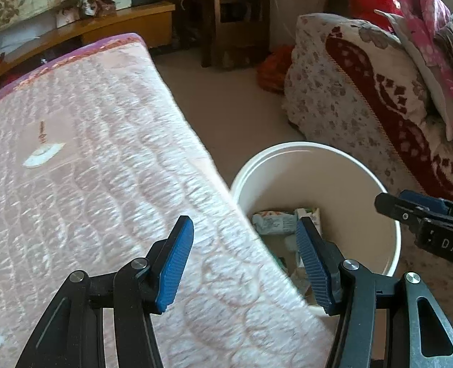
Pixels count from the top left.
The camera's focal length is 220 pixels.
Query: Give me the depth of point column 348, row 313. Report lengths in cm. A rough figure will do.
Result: 5 cm.
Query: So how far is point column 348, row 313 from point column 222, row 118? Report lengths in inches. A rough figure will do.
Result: 37 in.
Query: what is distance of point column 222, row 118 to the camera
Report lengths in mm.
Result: 942 mm.
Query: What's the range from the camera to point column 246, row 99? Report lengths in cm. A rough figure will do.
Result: 103 cm.
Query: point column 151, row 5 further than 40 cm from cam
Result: Yes.
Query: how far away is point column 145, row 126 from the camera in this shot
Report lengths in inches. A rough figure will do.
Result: 9 in.
